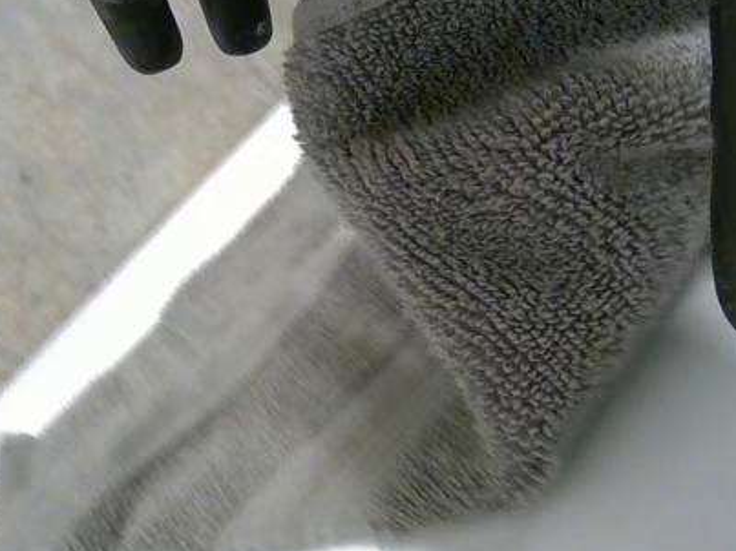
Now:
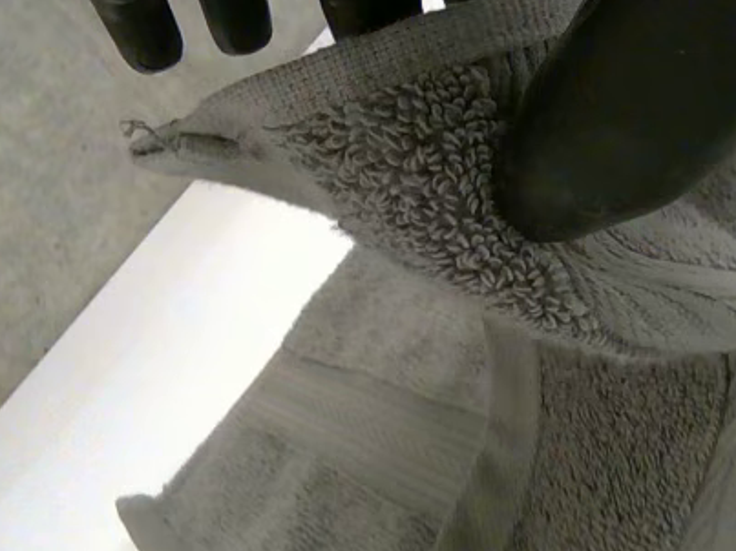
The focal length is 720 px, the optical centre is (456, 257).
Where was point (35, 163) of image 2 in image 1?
[107, 91]
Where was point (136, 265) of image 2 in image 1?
[196, 202]
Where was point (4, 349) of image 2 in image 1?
[67, 273]
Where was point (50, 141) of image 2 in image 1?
[123, 70]
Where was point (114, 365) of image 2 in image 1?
[146, 303]
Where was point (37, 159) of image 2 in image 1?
[109, 87]
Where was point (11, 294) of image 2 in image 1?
[77, 220]
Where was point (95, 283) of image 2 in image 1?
[159, 216]
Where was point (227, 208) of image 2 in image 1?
[281, 151]
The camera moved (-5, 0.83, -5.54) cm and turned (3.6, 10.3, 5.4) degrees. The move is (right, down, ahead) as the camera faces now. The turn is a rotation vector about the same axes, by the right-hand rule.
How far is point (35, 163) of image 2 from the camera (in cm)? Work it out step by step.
In image 1: (107, 91)
Lens distortion: small
With the camera's turn undone = (107, 91) rotated by (-3.6, -10.3, -5.4) degrees = (-79, 165)
Parallax in x = -79 - 35 = -114 px
Pixels from centre = -79 - 456 = -535 px
Depth = (focal length · move right - pixels from centre · move ahead) / parallax = (720 · (-5) - (-535) · (-5.54)) / (-114) = (-3600 - 2963.9) / (-114) = -6563.9 / (-114) = 57.6 cm
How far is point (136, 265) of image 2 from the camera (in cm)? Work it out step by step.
In image 1: (196, 202)
Lens distortion: small
With the camera's turn undone = (196, 202) rotated by (-3.6, -10.3, -5.4) degrees = (36, 278)
Parallax in x = 36 - 136 = -100 px
Pixels from centre = 36 - 456 = -420 px
Depth = (focal length · move right - pixels from centre · move ahead) / parallax = (720 · (-5) - (-420) · (-5.54)) / (-100) = (-3600 - 2326.8) / (-100) = -5926.8 / (-100) = 59.3 cm
